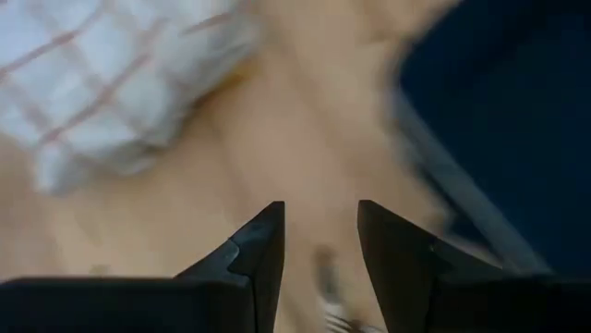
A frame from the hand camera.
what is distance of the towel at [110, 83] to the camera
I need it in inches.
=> about 10 inches
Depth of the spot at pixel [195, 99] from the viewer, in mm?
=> about 296 millimetres
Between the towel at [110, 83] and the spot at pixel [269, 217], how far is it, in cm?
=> about 24 centimetres
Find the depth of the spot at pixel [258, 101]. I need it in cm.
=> about 32 centimetres
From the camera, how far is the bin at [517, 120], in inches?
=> about 11 inches
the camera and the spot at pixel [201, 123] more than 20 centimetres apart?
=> yep
